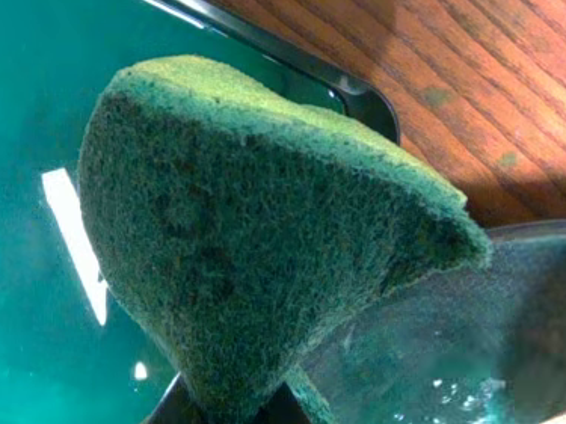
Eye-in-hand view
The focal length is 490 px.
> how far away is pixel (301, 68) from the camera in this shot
19.3 centimetres
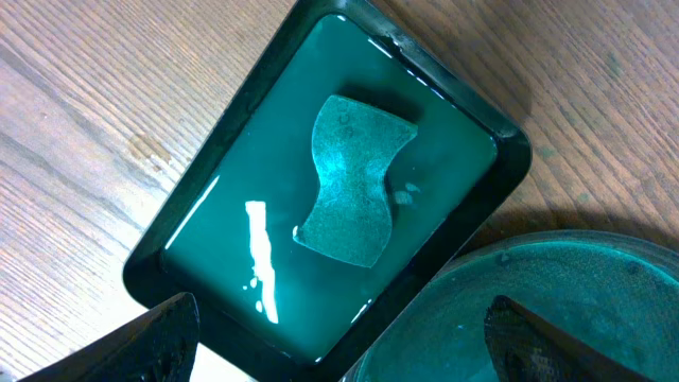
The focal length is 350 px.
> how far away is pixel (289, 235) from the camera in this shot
29.0 centimetres
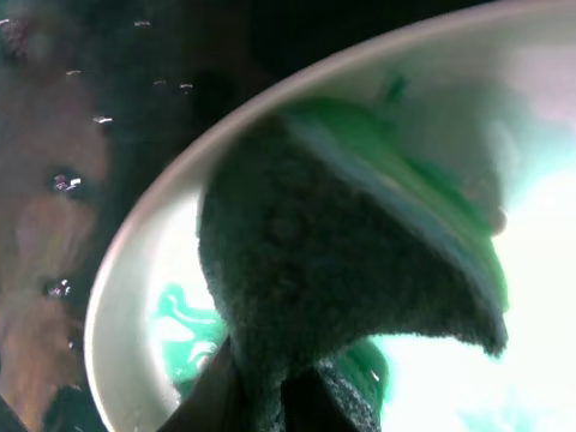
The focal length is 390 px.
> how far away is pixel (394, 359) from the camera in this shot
11.8 centimetres
